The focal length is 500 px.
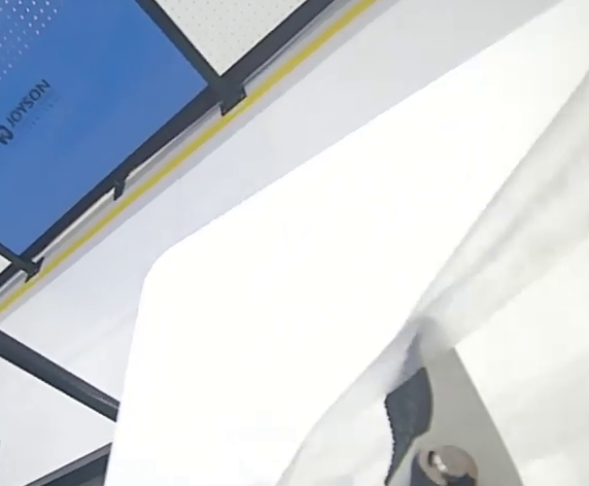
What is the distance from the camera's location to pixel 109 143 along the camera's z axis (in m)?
2.19

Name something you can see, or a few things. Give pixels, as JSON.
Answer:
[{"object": "tape strip", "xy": [578, 162]}]

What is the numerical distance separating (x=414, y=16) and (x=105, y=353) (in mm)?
1491

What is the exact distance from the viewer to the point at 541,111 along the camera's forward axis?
283 millimetres

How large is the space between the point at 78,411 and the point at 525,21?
5.452ft

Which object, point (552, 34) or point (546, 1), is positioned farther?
point (546, 1)

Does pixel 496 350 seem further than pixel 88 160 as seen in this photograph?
No

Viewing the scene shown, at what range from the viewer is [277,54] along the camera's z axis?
2245mm

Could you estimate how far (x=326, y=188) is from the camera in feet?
1.14

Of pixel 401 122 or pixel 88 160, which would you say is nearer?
pixel 401 122

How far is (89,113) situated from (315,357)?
2.12 metres

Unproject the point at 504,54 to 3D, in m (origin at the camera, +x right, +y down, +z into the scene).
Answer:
(0.119, -0.109, 0.331)

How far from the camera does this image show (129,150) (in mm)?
2238

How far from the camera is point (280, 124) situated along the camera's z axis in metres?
1.85

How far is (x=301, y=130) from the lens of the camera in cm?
173.2

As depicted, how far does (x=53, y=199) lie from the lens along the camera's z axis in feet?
7.38

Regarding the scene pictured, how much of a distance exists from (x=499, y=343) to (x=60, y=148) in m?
2.26

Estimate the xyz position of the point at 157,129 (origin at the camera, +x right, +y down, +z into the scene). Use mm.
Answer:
(-611, -522, 2214)
